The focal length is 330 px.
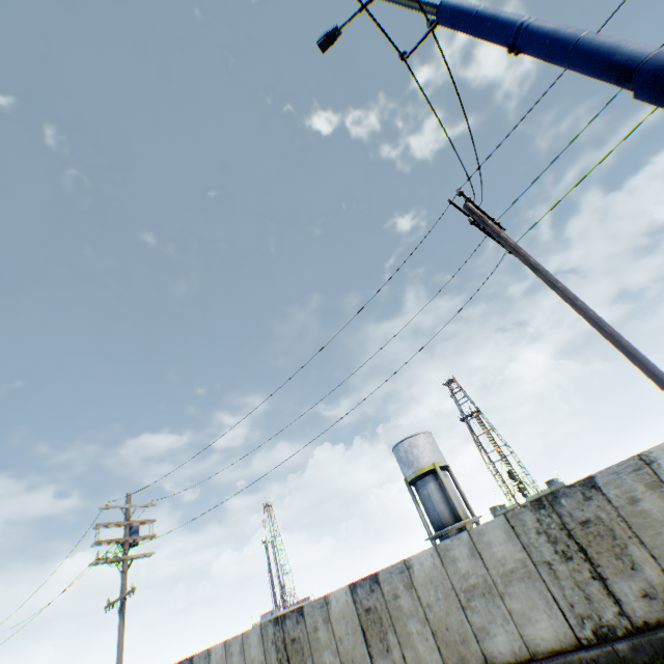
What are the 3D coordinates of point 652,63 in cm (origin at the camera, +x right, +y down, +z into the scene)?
(203, -170, 211)

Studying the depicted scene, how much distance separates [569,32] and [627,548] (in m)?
10.5

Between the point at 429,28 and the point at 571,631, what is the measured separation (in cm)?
1244

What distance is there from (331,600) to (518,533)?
7136 mm

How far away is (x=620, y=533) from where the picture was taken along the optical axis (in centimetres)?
801

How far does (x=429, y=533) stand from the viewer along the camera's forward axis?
27.1 meters

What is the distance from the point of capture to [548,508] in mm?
9008

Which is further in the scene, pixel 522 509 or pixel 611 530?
pixel 522 509

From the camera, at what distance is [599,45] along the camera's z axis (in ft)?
7.85

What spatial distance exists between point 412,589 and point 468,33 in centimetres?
1326

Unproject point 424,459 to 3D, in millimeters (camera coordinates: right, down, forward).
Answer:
(8124, 11120, 29047)

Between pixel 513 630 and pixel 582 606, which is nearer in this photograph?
pixel 582 606

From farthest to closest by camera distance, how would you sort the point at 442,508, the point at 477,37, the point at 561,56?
the point at 442,508 > the point at 477,37 > the point at 561,56

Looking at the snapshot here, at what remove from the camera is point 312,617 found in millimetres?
12188

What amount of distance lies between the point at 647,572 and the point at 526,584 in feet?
8.78

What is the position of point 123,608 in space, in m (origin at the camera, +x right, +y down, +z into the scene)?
(-7.77, 10.33, 12.40)

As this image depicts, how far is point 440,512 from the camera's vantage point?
2705cm

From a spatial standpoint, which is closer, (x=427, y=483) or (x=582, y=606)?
(x=582, y=606)

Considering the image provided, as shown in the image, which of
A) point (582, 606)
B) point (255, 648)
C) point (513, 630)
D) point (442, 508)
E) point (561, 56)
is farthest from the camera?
point (442, 508)

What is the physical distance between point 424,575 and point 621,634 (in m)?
4.70

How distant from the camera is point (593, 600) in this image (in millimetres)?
7930

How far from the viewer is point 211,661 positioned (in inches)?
569

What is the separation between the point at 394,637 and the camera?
10.3 m
